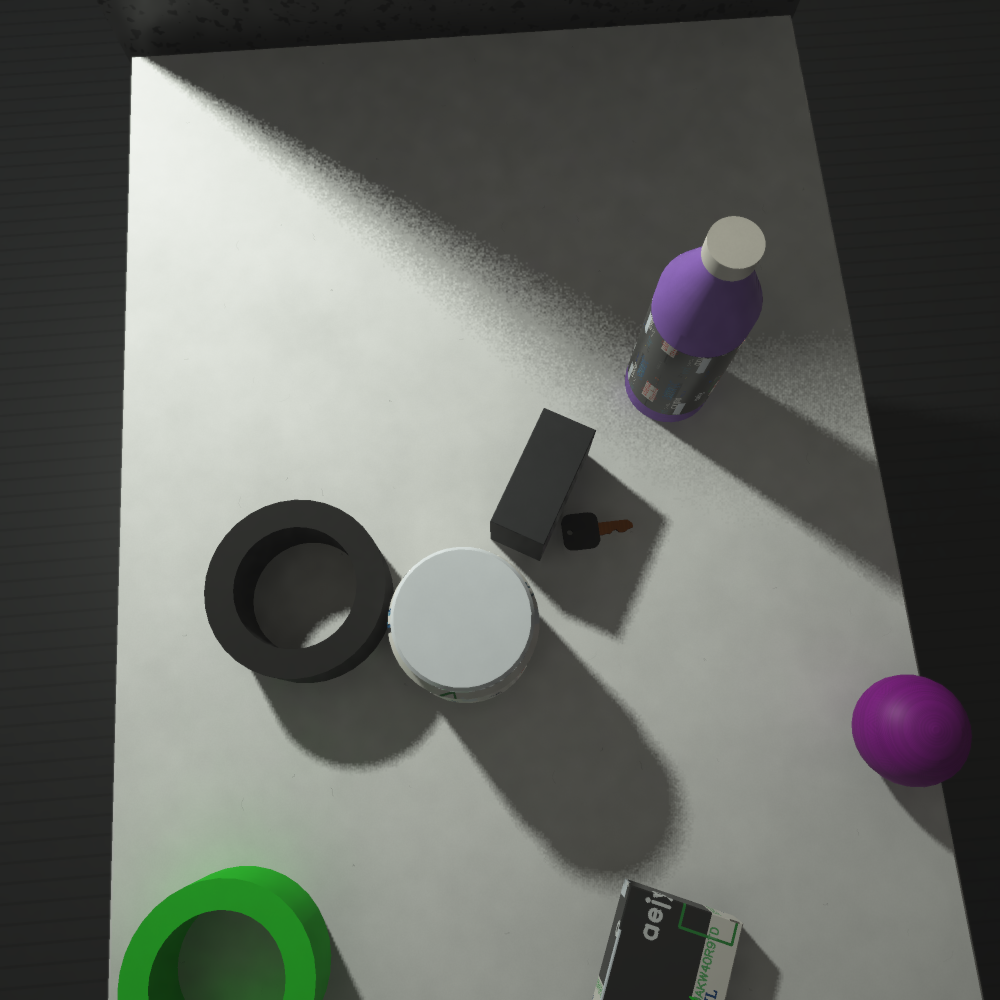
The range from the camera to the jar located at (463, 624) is 0.499 m.
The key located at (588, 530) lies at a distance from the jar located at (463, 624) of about 0.143 m.
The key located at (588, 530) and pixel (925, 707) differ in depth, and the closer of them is pixel (925, 707).
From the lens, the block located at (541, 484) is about 0.563 m away.
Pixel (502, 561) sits 0.508 m from the camera.
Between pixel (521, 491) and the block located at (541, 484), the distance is 0.013 m.
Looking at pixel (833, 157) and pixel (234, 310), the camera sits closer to pixel (234, 310).
